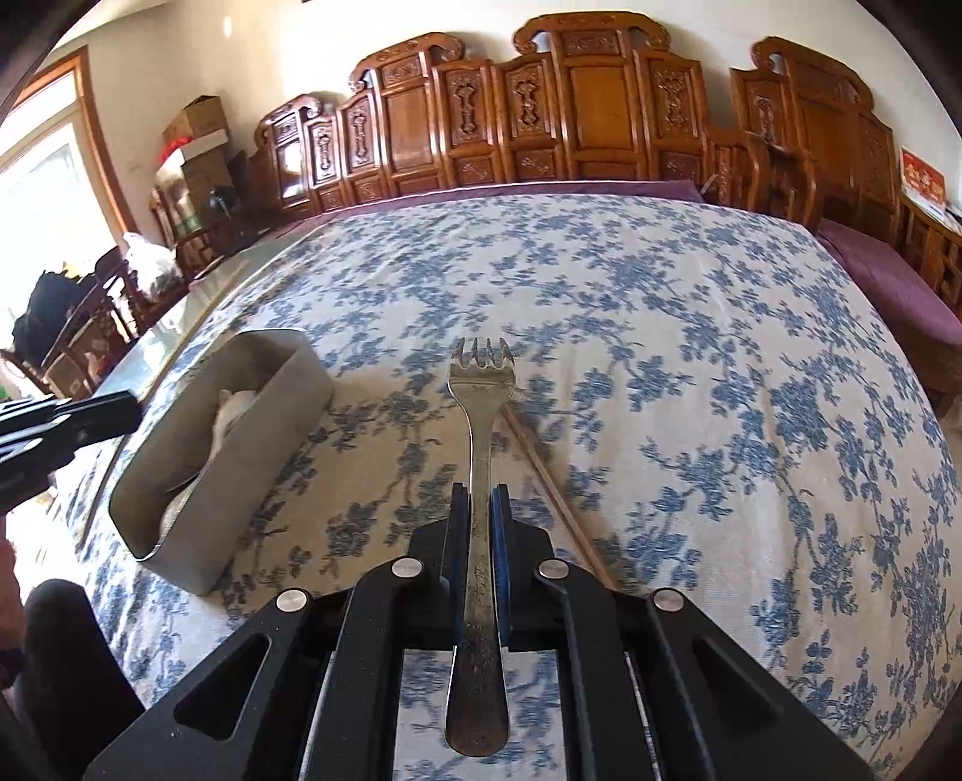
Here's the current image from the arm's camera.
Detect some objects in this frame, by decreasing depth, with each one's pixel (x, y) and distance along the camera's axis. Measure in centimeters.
- carved wooden chair: [194, 251], 130.9 cm
- gray rectangular container: [294, 388], 23.8 cm
- wooden chopstick: [547, 488], 19.2 cm

